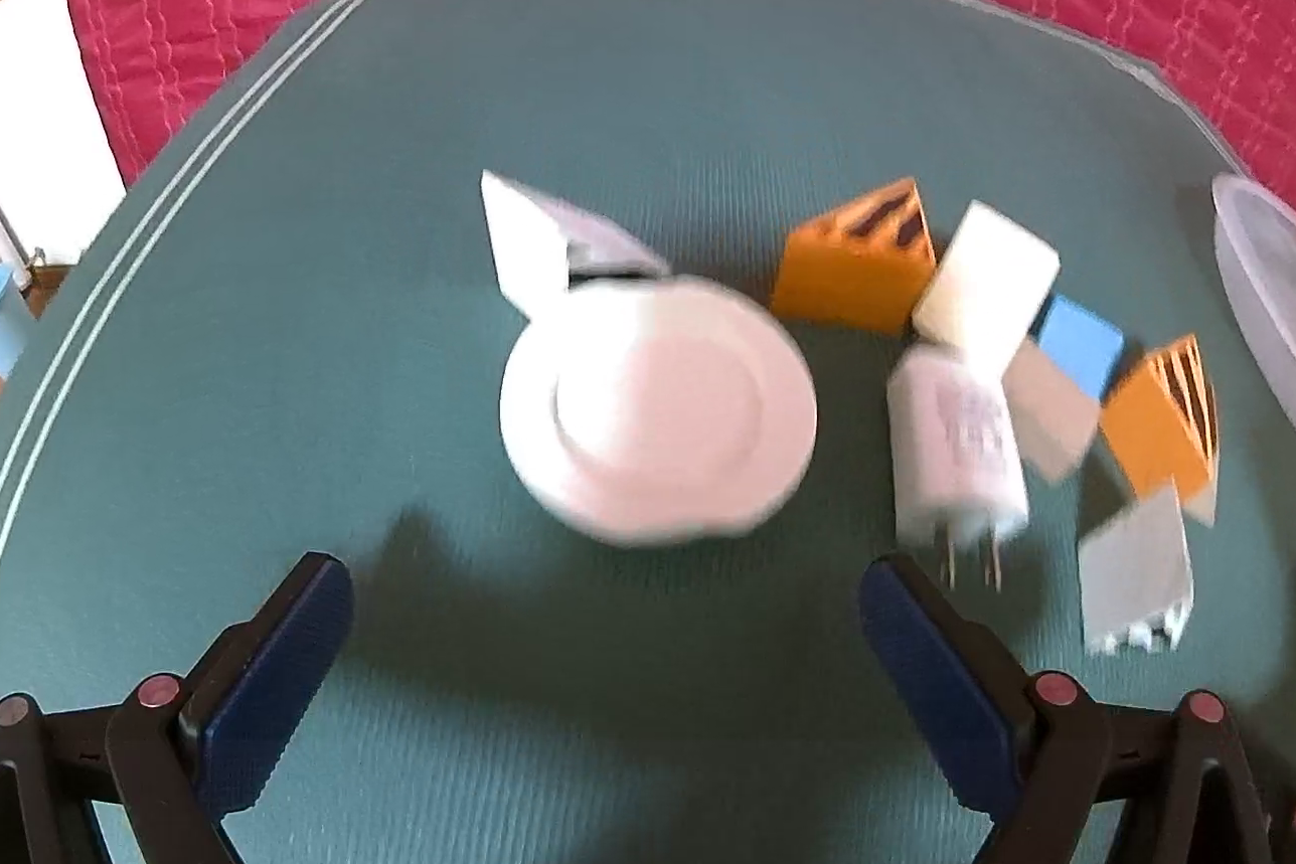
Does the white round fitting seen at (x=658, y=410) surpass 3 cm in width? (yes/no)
Yes.
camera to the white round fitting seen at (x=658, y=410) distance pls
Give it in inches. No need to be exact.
5 in.
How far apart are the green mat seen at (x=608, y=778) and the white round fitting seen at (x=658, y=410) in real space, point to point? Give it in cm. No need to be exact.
8 cm.
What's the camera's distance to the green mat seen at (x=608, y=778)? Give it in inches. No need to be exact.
4 in.
